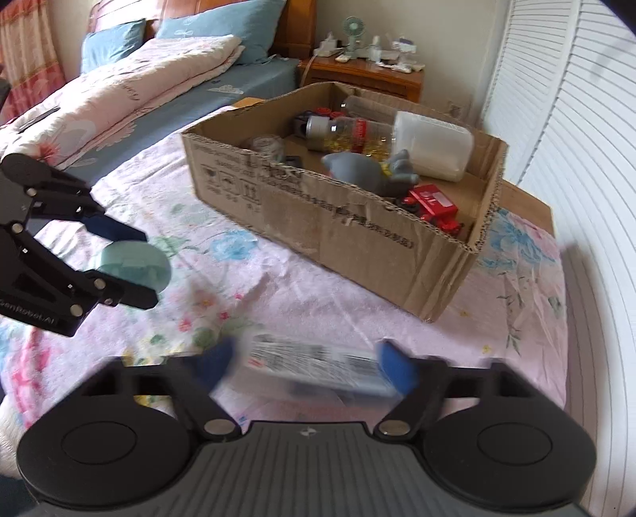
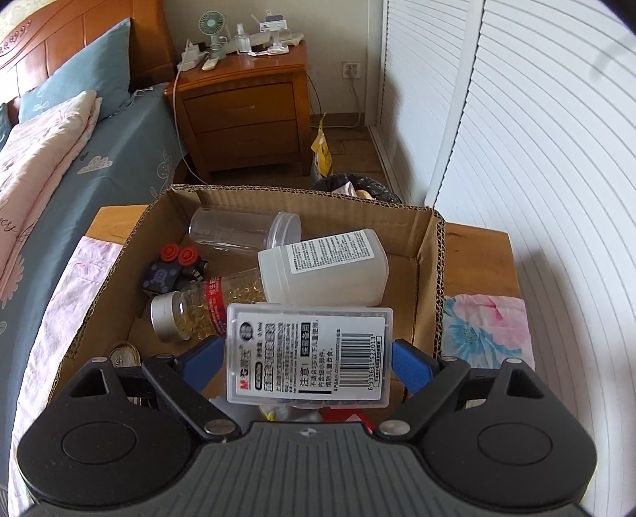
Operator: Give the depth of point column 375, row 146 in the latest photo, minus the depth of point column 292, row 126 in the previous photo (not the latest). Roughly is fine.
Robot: 36 inches.
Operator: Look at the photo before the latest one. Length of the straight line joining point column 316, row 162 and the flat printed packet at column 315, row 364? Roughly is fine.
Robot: 9 inches.
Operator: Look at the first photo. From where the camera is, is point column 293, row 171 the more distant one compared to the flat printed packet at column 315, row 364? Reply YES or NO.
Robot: YES.
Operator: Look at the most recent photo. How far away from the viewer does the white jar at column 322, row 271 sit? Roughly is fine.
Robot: 7 inches.
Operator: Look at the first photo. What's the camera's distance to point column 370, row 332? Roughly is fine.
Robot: 8 inches.
